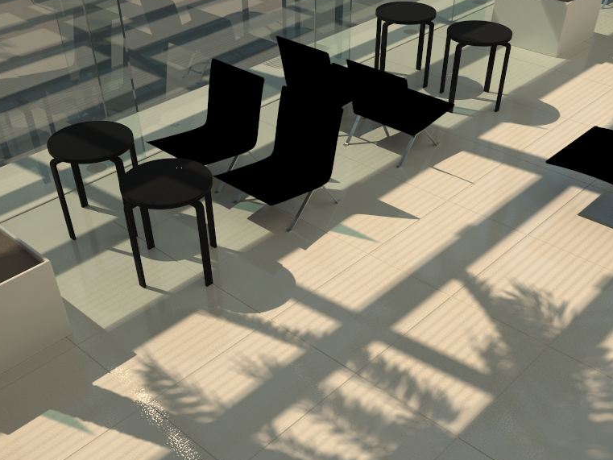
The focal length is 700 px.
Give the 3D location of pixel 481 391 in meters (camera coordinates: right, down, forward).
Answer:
(1.16, 1.06, 4.53)

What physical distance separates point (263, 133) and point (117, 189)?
5.70 ft

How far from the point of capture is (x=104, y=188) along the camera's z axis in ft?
22.1

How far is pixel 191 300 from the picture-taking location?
17.5ft

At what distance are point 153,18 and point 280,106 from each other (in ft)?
4.69

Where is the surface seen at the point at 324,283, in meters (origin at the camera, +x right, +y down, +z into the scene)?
(0.14, 0.42, 5.51)

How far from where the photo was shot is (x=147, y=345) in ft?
16.2

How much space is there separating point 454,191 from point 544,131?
165 centimetres

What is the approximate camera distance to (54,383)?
4613mm

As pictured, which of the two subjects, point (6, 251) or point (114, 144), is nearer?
point (6, 251)

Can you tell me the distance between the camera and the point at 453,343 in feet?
16.1

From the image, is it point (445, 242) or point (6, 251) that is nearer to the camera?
point (6, 251)

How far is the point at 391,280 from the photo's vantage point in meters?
5.54

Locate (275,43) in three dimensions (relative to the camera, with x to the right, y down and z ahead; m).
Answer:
(-0.34, -1.97, 8.01)

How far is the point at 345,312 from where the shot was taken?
205 inches

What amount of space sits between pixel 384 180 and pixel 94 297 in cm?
295

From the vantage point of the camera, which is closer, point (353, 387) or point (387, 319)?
point (353, 387)

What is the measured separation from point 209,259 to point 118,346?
3.14 feet

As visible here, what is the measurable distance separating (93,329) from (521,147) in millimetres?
4663

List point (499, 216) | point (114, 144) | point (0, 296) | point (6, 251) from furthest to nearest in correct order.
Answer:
point (499, 216) → point (114, 144) → point (6, 251) → point (0, 296)

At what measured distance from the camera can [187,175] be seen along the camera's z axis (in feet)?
17.6

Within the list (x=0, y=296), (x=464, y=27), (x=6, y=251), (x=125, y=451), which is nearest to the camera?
(x=125, y=451)

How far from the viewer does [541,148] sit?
7.35m
